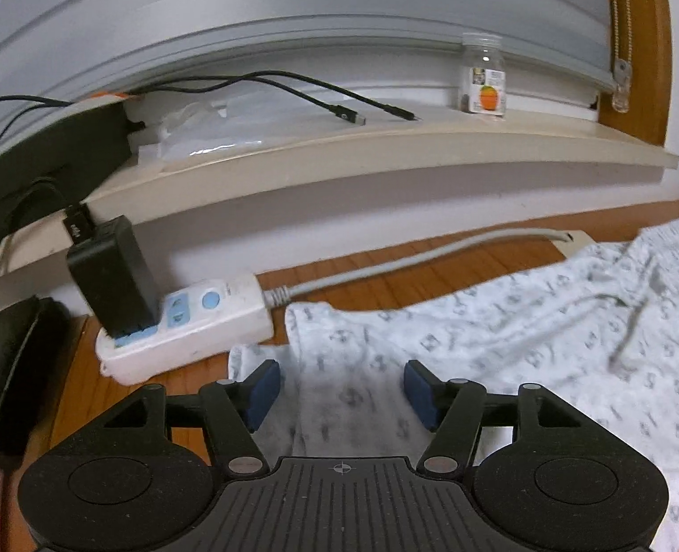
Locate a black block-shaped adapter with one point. x=113, y=281
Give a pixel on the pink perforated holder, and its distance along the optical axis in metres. I'd need a view that shows the pink perforated holder, and this one doesn't.
